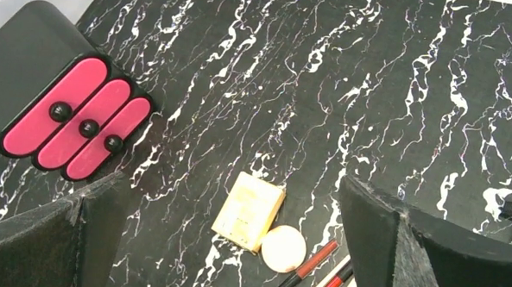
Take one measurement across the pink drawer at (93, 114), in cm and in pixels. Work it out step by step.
True span ≈ 18.1 cm
Edge pixels: (41, 167), (127, 81)
Apparent span = √((127 - 41)² + (167 - 81)²) = 122 px
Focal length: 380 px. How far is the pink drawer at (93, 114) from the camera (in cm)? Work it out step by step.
Distance from the camera = focal length · true span / apparent span = 380 · 18.1 / 122 = 56.4 cm
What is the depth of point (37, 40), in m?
0.545
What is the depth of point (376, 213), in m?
0.105
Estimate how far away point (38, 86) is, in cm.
50.5
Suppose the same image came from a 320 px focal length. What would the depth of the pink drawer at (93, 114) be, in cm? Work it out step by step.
Distance from the camera = focal length · true span / apparent span = 320 · 18.1 / 122 = 47.5 cm
